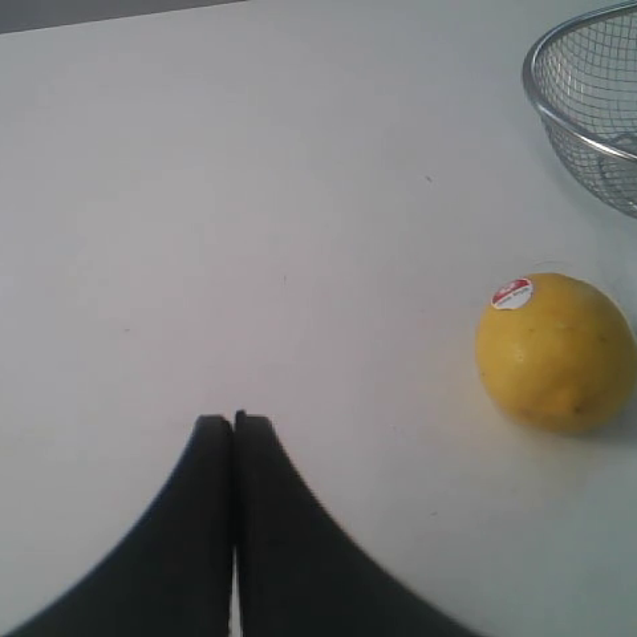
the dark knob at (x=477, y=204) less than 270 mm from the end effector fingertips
Not in this picture
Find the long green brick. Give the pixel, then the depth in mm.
No long green brick visible
